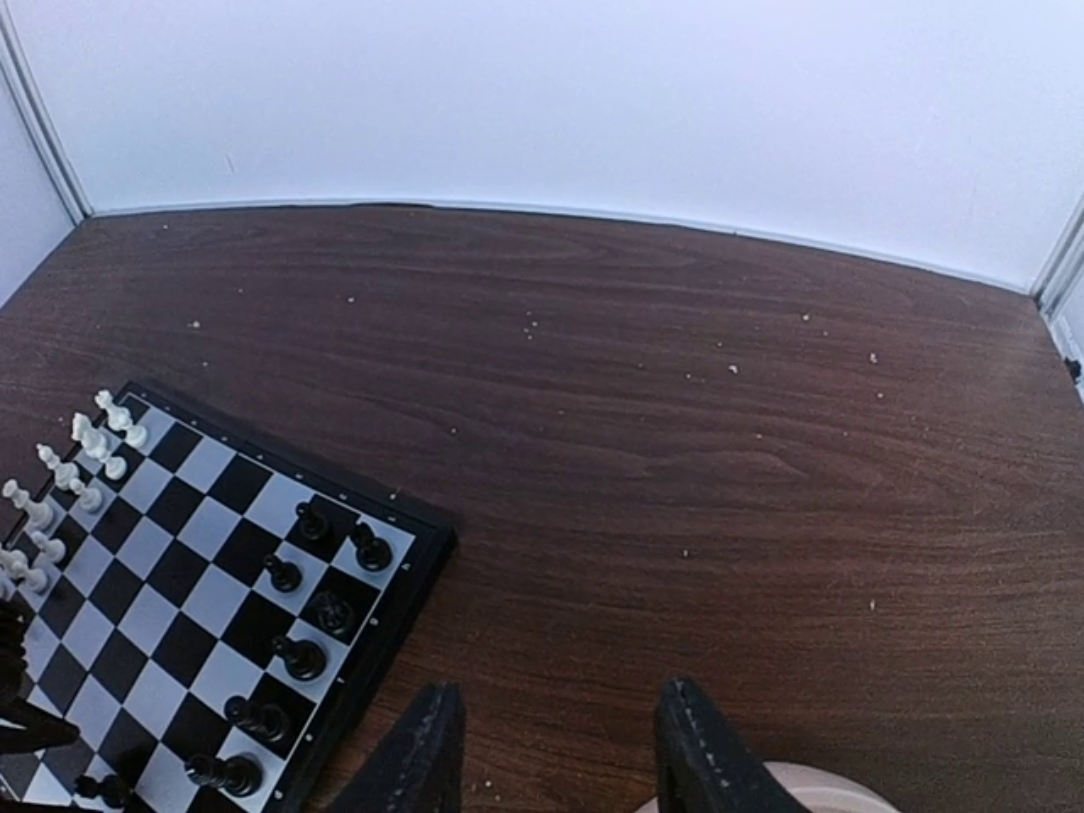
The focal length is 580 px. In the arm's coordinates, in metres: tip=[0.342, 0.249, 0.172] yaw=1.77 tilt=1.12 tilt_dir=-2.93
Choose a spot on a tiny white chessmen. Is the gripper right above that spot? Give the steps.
Tiny white chessmen: pixel (119, 419)
Spot straight below the gripper: (574, 771)
Error right in the picture ~ -0.300 m
Error up in the picture ~ 0.181 m
Picture right, in the arm's axes = (cos(yaw), sin(yaw)) = (cos(1.77), sin(1.77)) = (-0.198, 0.980)
Picture up, in the arm's axes = (-sin(yaw), cos(yaw)) = (-0.980, -0.198)
Move = error right * picture right + error up * picture up = -0.300 * (-0.198, 0.980) + 0.181 * (-0.980, -0.198) = (-0.118, -0.330) m
Goal = tip + move = (0.342, 0.249) + (-0.118, -0.330) = (0.224, -0.081) m
Distance to move = sqrt((-0.118)**2 + (-0.330)**2) = 0.350 m
Lined up (within 0.02 m)? 0.350 >= 0.02, so no
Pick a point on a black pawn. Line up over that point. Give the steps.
Black pawn: pixel (302, 659)
Spot straight below the gripper: (574, 771)
Error right in the picture ~ -0.121 m
Error up in the picture ~ 0.042 m
Picture right, in the arm's axes = (cos(yaw), sin(yaw)) = (cos(1.77), sin(1.77)) = (-0.198, 0.980)
Picture up, in the arm's axes = (-sin(yaw), cos(yaw)) = (-0.980, -0.198)
Move = error right * picture right + error up * picture up = -0.121 * (-0.198, 0.980) + 0.042 * (-0.980, -0.198) = (-0.017, -0.127) m
Goal = tip + move = (0.342, 0.249) + (-0.017, -0.127) = (0.325, 0.122) m
Distance to move = sqrt((-0.017)**2 + (-0.127)**2) = 0.128 m
Already lined up (within 0.02 m)? 0.128 >= 0.02, so no
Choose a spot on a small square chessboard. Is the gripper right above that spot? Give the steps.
Small square chessboard: pixel (160, 613)
Spot straight below the gripper: (574, 771)
Error right in the picture ~ -0.214 m
Error up in the picture ~ 0.055 m
Picture right, in the arm's axes = (cos(yaw), sin(yaw)) = (cos(1.77), sin(1.77)) = (-0.198, 0.980)
Picture up, in the arm's axes = (-sin(yaw), cos(yaw)) = (-0.980, -0.198)
Move = error right * picture right + error up * picture up = -0.214 * (-0.198, 0.980) + 0.055 * (-0.980, -0.198) = (-0.012, -0.221) m
Goal = tip + move = (0.342, 0.249) + (-0.012, -0.221) = (0.330, 0.028) m
Distance to move = sqrt((-0.012)**2 + (-0.221)**2) = 0.221 m
Lined up (within 0.02 m)? 0.221 >= 0.02, so no
